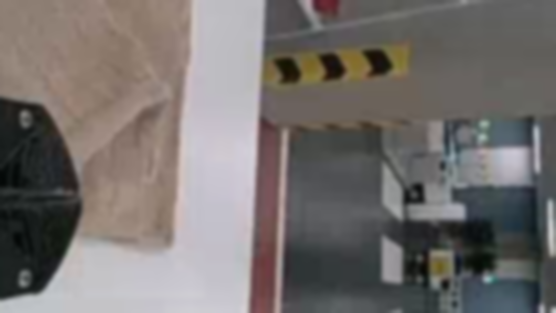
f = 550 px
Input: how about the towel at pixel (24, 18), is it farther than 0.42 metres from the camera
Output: nope
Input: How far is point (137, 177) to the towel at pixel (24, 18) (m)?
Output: ~0.13 metres
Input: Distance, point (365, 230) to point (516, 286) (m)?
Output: ~10.32 metres
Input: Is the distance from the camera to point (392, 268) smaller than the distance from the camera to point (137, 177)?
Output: nope
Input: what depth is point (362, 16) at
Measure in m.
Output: ~2.21 metres
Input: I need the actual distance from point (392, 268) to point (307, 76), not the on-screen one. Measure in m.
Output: ~5.46 metres
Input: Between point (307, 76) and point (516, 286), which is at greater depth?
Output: point (516, 286)
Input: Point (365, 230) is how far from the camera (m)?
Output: ~5.67 metres
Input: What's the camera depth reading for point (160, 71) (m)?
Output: ~0.43 metres
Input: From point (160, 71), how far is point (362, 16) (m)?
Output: ~1.89 metres
